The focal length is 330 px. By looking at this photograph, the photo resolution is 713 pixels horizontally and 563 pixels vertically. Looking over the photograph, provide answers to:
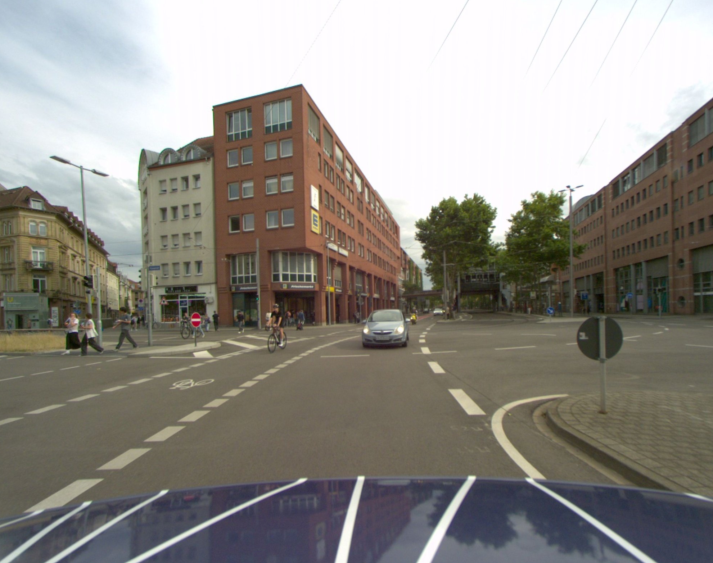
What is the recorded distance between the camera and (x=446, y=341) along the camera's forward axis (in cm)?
1566

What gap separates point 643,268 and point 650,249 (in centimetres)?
272

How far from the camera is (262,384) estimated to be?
7379 mm

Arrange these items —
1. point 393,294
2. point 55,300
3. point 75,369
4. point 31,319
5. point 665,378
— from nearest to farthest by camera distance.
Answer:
point 665,378
point 75,369
point 31,319
point 55,300
point 393,294

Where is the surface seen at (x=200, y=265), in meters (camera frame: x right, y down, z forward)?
(-17.23, -1.66, 36.81)

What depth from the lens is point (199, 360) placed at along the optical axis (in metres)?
11.3

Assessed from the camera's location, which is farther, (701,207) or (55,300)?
(55,300)

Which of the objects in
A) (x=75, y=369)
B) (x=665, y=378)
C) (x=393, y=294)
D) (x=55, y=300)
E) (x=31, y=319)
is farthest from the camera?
(x=393, y=294)

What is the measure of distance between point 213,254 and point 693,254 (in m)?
48.7

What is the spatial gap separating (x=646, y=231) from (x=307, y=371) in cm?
5044

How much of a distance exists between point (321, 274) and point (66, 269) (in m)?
39.6

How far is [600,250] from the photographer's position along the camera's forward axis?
5423cm

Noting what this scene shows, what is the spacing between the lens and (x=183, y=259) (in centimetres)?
3442

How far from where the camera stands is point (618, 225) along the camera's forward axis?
158 feet

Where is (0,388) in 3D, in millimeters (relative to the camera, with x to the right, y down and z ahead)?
(-8911, 2706, 8122)

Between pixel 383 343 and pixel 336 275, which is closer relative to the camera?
pixel 383 343

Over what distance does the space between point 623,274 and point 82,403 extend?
205ft

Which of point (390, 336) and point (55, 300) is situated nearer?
point (390, 336)

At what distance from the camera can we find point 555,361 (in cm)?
937

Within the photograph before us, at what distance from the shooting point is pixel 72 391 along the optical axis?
24.5ft

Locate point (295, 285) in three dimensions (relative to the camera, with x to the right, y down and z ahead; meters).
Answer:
(-5.94, 0.52, 32.00)

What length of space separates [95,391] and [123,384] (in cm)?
68

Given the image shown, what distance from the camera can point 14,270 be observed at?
4199 cm
